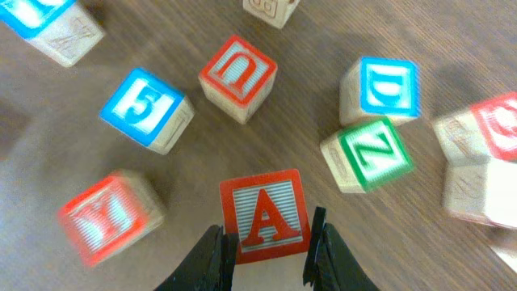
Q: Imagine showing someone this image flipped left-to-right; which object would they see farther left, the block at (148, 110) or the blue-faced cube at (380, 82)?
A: the blue-faced cube
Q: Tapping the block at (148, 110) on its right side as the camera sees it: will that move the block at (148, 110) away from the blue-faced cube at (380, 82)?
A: yes
